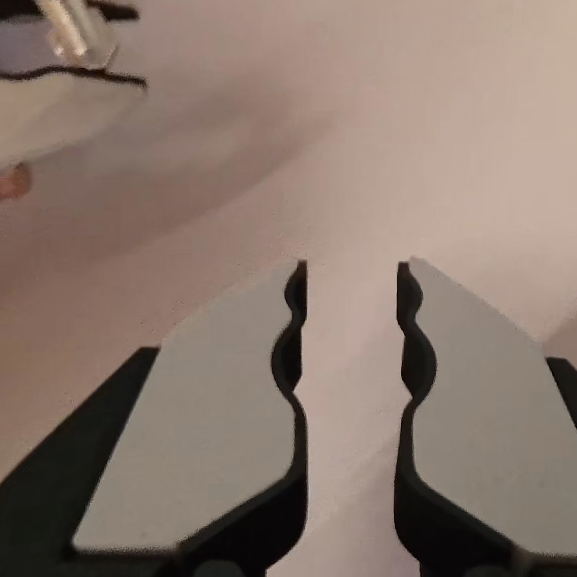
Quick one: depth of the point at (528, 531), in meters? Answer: 0.06 m
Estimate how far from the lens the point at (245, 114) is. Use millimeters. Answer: 252 mm
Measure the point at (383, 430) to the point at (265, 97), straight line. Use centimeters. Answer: 16 cm
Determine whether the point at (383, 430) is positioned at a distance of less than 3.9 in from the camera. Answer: No
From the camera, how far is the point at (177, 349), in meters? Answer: 0.09 m
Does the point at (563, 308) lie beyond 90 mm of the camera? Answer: Yes
